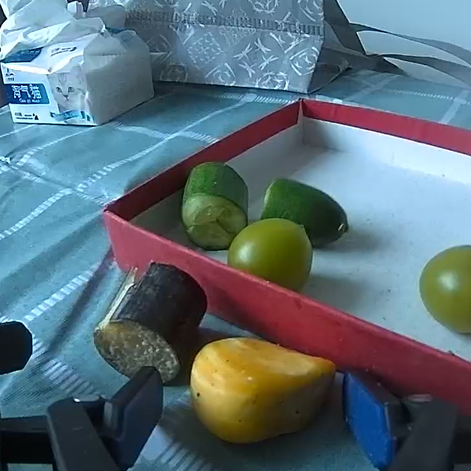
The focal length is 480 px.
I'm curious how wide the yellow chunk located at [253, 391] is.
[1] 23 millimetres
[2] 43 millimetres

2

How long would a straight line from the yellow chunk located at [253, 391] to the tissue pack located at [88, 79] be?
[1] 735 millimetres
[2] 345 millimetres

2

